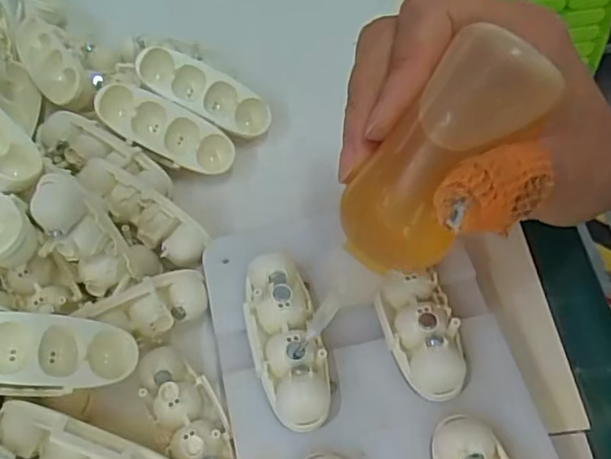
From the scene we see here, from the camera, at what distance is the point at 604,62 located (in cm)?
122.1

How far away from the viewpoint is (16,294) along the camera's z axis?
0.236 meters

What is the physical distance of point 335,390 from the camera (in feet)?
0.690

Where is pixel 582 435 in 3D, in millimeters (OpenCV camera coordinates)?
(97, 72, 218)

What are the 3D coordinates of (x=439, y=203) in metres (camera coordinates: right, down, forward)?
(0.034, -0.007, 0.159)

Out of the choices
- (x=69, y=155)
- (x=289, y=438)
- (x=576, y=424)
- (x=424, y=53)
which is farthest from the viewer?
(x=69, y=155)

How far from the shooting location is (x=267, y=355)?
0.682 ft

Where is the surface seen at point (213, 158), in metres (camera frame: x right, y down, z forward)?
(-0.042, -0.033, 0.279)

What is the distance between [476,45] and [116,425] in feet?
0.581

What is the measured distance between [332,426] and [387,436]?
0.060 feet

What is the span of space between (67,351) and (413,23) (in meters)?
0.156

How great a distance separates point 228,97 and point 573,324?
0.575 ft

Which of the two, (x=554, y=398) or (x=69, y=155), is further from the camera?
(x=69, y=155)

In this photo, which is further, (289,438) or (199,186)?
(199,186)

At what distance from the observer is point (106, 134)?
263 mm

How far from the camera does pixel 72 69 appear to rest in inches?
10.90

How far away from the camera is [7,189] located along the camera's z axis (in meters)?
0.219

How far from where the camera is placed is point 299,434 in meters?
0.201

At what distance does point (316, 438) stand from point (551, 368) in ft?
0.308

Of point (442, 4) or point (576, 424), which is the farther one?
point (576, 424)

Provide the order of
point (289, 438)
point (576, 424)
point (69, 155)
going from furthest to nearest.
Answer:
1. point (69, 155)
2. point (576, 424)
3. point (289, 438)

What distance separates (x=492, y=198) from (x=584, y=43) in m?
1.126

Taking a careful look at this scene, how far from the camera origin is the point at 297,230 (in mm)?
244
